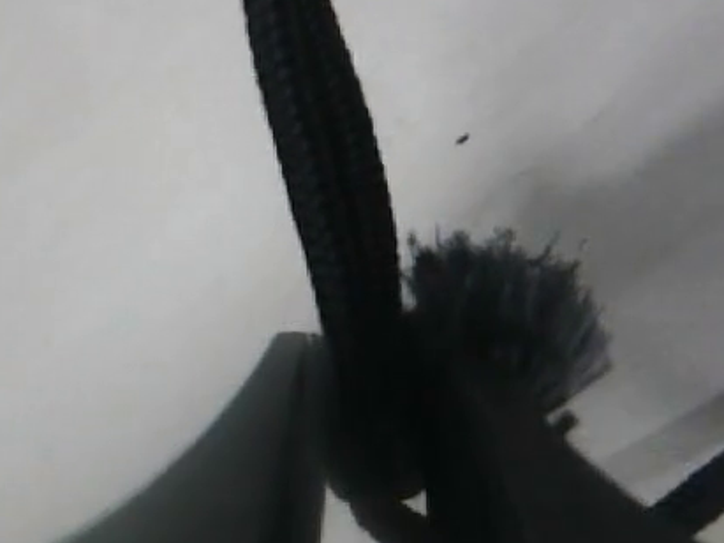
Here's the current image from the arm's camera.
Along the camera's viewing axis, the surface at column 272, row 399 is 96 mm out.
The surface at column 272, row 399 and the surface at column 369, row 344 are 24 mm apart.
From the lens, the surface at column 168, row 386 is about 225 mm away.
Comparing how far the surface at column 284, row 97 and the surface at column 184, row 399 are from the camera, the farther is the surface at column 184, row 399.
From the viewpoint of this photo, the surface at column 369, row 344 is 117 mm away.
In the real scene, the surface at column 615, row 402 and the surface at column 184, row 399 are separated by 107 mm, point to point.
